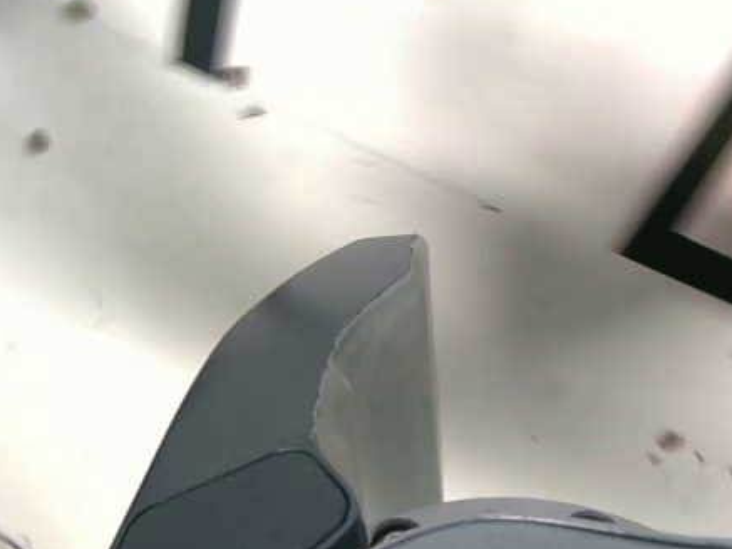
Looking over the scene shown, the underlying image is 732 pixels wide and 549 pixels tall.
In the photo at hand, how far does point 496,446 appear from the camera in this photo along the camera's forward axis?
0.33 m

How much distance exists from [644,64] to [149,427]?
320mm

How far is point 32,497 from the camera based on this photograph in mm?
458

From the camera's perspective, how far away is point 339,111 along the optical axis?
0.842ft

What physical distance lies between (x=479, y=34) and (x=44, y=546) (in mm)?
475

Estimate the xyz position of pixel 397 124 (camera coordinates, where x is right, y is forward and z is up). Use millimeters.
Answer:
(13, 253, 57)

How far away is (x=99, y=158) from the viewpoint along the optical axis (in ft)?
0.97

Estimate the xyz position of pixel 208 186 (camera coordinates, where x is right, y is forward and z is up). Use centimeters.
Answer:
(-6.7, 29.0, 3.8)

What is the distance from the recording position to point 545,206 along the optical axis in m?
0.26

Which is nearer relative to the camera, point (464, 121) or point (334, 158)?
point (464, 121)

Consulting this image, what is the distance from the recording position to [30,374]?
0.39 m

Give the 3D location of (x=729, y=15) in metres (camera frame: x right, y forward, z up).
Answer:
(0.118, 0.205, 0.084)

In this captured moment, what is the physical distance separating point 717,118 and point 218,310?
0.23m

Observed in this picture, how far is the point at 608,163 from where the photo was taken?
23.9cm

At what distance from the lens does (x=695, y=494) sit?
311 millimetres

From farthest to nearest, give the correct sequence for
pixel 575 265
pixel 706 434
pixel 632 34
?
pixel 706 434, pixel 575 265, pixel 632 34

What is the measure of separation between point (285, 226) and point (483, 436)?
0.471 feet

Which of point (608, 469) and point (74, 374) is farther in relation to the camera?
point (74, 374)

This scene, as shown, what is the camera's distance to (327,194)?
27.7 cm

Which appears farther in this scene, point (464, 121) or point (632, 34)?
point (464, 121)

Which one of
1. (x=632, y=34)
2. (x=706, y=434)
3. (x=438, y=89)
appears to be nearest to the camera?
(x=632, y=34)

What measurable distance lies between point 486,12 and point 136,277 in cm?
20.5

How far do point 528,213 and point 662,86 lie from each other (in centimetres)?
6.7
